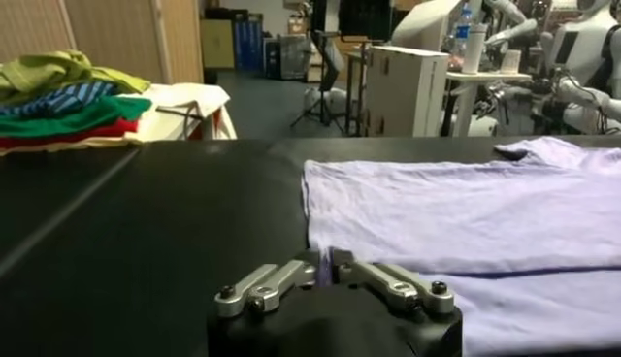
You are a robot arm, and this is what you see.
I'm trying to figure out if the spot at column 408, row 87 or the spot at column 264, row 201 is closer to the camera. Which?
The spot at column 264, row 201.
Compute the depth of the spot at column 51, row 245 in camera coordinates.
296 millimeters.
what depth is the spot at column 600, row 101 at
1515 millimeters.
How far is the spot at column 305, row 141 from me, looking through this camera?
559 millimeters.
What's the distance to the spot at column 519, row 37 from the camera position?
2421 millimeters.
